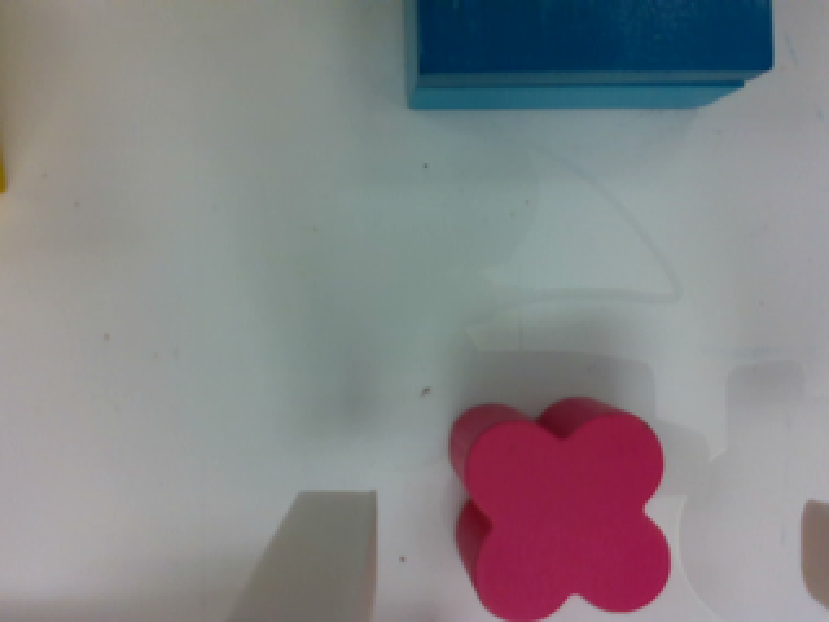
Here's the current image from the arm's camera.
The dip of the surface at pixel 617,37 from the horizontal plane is 4°.
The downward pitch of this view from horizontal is 85°.
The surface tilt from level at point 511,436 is 2°.
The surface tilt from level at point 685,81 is 87°.
